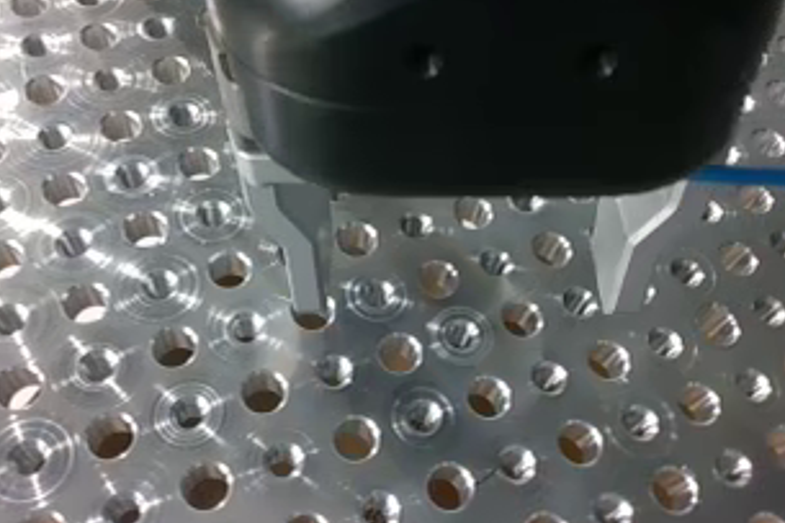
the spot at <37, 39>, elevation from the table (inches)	0.0
